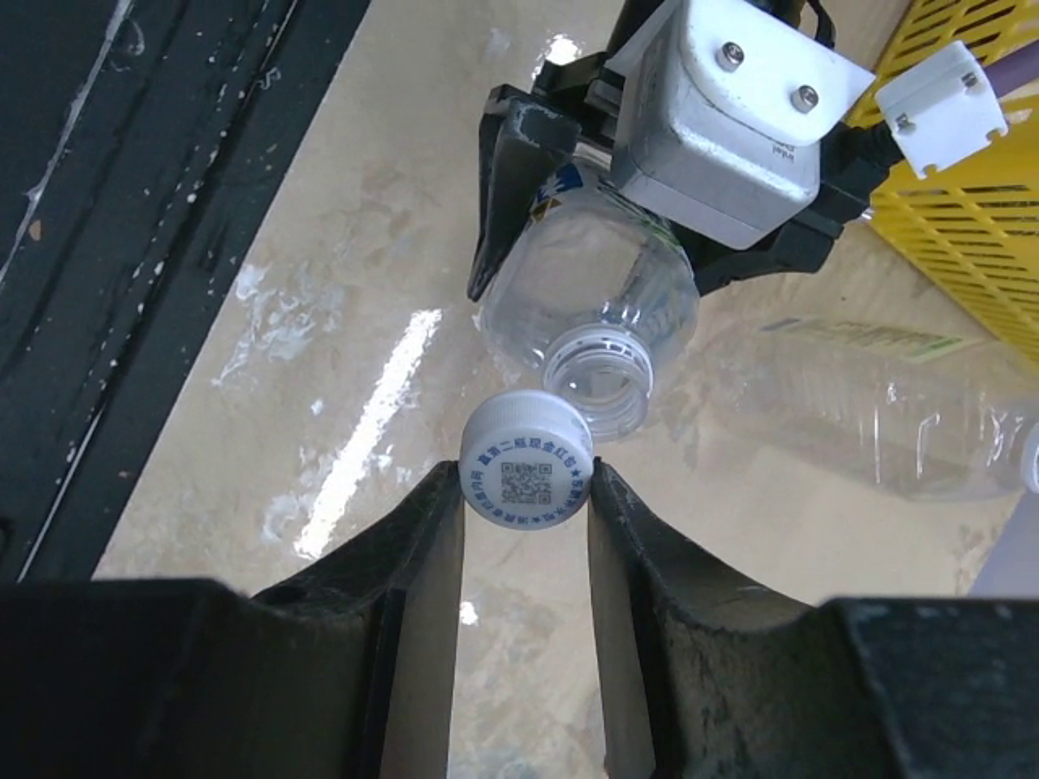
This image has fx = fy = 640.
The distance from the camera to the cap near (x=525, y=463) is 133 mm.
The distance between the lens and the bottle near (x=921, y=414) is 310 mm.
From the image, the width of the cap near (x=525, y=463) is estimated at 28 mm.
